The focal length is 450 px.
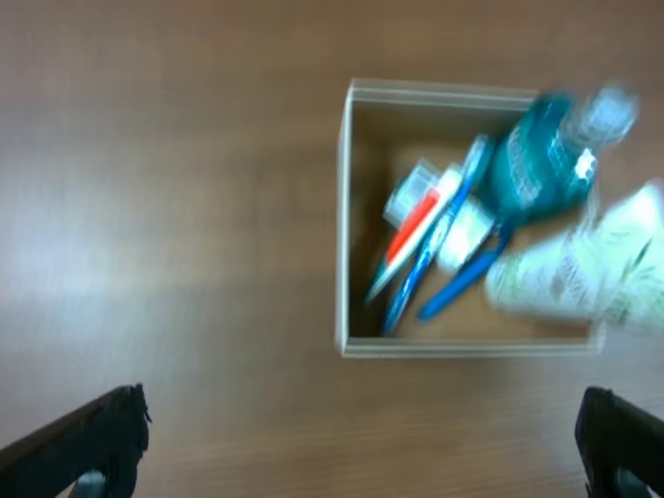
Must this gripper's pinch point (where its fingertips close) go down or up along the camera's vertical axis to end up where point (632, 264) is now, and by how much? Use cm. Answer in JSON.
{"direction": "up", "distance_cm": 2.6}

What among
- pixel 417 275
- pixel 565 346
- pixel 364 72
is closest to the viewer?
pixel 565 346

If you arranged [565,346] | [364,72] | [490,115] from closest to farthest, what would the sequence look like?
1. [565,346]
2. [490,115]
3. [364,72]

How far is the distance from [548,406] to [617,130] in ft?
0.850

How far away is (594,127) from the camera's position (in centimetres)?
24.9

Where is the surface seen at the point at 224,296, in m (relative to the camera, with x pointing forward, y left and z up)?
(0.401, 0.093, -0.042)

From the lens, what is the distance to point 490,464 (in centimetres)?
38.5

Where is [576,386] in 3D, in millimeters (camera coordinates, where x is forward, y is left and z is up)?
(397, -226, -127)

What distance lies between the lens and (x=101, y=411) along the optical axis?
0.083 m

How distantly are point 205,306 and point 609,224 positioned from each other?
0.315 m

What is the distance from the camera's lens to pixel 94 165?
1.361 ft

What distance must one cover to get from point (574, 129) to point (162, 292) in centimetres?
34.3

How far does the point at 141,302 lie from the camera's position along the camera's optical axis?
398mm

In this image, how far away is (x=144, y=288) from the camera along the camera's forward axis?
1.311 ft

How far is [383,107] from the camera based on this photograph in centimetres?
34.0

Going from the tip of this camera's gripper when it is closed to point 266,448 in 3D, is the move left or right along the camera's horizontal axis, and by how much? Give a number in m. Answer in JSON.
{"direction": "left", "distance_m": 0.061}

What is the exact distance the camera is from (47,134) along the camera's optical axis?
0.418 metres

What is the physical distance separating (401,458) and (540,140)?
0.283 meters

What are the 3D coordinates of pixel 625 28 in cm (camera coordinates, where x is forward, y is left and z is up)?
(45.4, -31.4, 23.6)

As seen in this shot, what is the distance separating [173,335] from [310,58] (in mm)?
286

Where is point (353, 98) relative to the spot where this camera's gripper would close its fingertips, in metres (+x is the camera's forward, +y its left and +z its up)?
(0.230, -0.010, 0.142)

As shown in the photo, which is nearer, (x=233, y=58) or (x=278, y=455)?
(x=278, y=455)

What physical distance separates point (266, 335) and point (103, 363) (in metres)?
0.137

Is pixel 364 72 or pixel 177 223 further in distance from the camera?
pixel 364 72

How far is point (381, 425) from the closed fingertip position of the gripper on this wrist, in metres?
0.318

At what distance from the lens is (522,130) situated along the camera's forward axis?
317mm

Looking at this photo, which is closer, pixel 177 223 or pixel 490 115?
pixel 490 115
